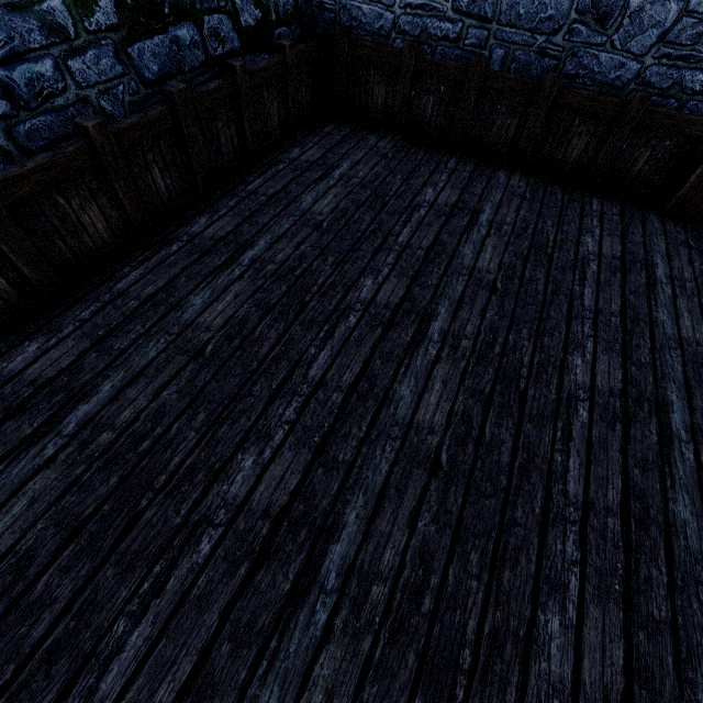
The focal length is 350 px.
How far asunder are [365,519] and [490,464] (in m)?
0.96

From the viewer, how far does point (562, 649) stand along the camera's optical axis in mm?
1872

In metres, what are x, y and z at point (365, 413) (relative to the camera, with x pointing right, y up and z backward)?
(0.10, -0.46, -2.62)

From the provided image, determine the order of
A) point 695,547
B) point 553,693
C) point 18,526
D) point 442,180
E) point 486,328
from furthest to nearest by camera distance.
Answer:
point 442,180, point 486,328, point 695,547, point 18,526, point 553,693

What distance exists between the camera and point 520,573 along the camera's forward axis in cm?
207

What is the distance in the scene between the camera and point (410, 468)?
2.39m

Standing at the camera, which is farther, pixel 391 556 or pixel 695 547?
pixel 695 547

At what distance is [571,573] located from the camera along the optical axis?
82.1 inches

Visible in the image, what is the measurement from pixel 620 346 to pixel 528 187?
276 cm

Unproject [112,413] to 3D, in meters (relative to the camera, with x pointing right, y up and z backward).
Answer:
(-1.68, -0.44, -2.47)

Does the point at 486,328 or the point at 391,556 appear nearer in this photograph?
the point at 391,556

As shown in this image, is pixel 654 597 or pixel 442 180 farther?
pixel 442 180

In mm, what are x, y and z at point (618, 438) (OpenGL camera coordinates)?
(2009, -656, -2641)

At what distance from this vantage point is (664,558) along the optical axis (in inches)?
85.5

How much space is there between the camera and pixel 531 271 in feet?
12.3

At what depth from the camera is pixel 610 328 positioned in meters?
3.32

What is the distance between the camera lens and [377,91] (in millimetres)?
5266

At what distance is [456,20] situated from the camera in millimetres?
4344

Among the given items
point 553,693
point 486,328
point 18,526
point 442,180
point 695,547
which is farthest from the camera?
point 442,180

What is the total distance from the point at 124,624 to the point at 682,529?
11.0ft

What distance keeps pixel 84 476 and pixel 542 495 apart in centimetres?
297

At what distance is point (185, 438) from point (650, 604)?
301 centimetres

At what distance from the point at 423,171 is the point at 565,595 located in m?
4.85
